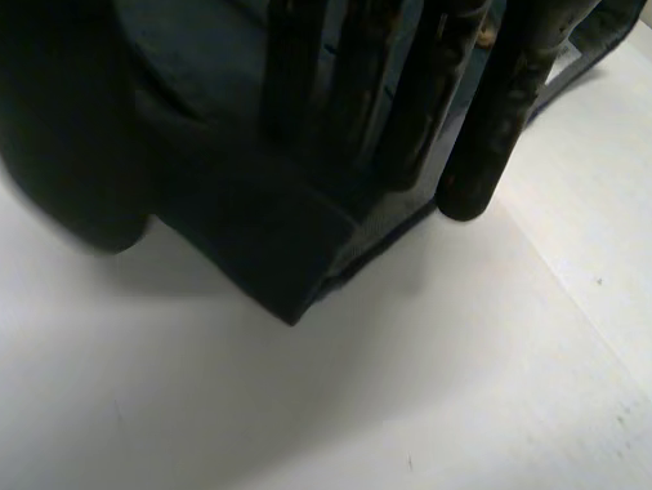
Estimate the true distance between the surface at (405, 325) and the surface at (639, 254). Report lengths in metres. approx 0.144m
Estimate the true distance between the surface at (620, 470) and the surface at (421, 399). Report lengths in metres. approx 0.063m
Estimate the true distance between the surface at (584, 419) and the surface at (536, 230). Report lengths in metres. approx 0.078m
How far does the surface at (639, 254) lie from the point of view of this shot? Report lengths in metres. 0.229m, roughly.
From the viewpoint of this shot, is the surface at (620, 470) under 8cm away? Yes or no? No
